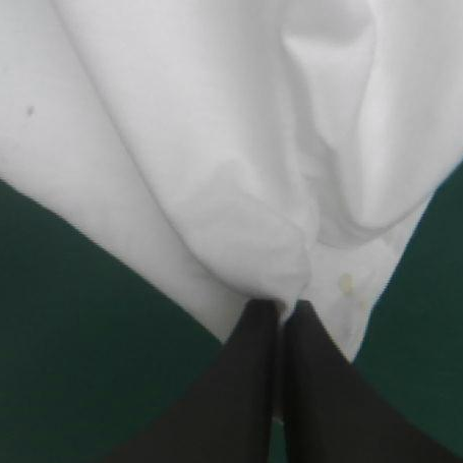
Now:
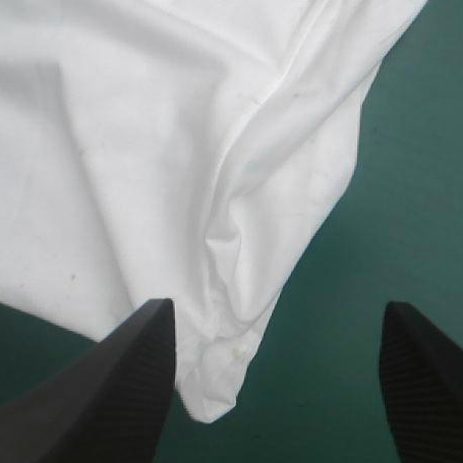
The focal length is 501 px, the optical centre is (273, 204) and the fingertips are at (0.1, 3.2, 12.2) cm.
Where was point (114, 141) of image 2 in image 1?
out of view
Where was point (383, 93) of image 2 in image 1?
out of view
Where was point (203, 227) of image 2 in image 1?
[275, 4]
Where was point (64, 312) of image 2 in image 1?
[14, 170]
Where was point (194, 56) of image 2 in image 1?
out of view
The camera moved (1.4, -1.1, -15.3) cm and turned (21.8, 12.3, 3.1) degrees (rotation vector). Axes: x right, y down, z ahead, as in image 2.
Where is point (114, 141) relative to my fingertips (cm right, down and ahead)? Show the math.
Same point in image 1: out of view, so can't triangulate
Depth by eye ≈ 26.8 cm
Right of the camera = (x − centre x) × depth ÷ focal length = (114 − 273) × 26.8 ÷ 501 = -8.5 cm
Down from the camera = (y − centre y) × depth ÷ focal length = (141 − 204) × 26.8 ÷ 501 = -3.4 cm
From the fingertips = (right, down, depth) − fingertips = (-8.5, -3.4, 26.8) − (0.1, 3.2, 12.2) = (-8.6, -6.6, 14.6) cm
If I closed now, would that point be between the fingertips? no
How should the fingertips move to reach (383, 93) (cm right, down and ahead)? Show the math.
Same point in image 1: out of view, so can't triangulate
Depth by eye ≈ 26.8 cm
Right of the camera = (x − centre x) × depth ÷ focal length = (383 − 273) × 26.8 ÷ 501 = 5.9 cm
Down from the camera = (y − centre y) × depth ÷ focal length = (93 − 204) × 26.8 ÷ 501 = -5.9 cm
From the fingertips = (right, down, depth) − fingertips = (5.9, -5.9, 26.8) − (0.1, 3.2, 12.2) = (5.8, -9.1, 14.6) cm
If I closed now, would that point be between the fingertips? no
